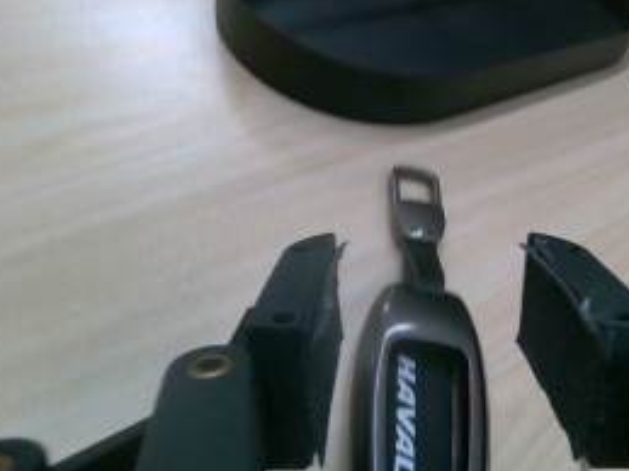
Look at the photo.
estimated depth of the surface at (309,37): 0.271 m
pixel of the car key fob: (418,418)
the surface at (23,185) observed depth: 0.193 m
